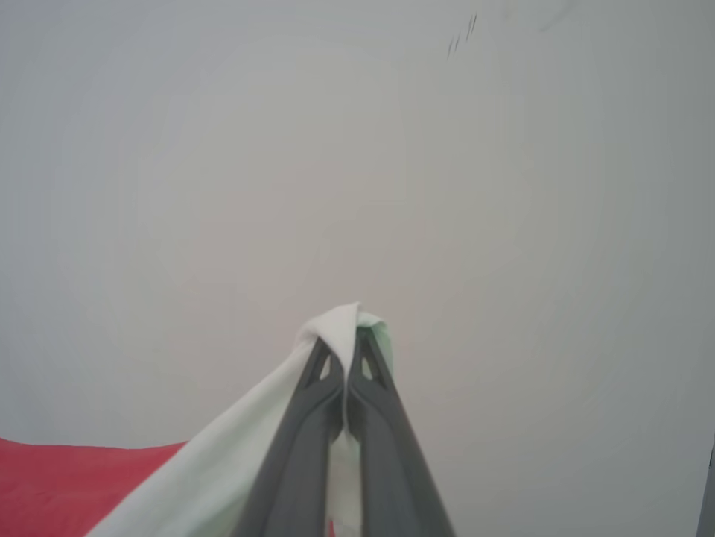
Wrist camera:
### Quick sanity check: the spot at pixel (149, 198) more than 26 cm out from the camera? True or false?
True.

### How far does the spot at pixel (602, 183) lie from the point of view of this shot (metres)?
Maybe 0.375 m.

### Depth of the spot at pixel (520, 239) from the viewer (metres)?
It's about 0.405 m away.

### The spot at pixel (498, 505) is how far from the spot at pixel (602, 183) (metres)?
My estimate is 0.423 m.

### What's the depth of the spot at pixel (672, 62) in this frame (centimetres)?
Roughly 33.6 cm.

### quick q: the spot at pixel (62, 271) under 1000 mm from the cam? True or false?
True.

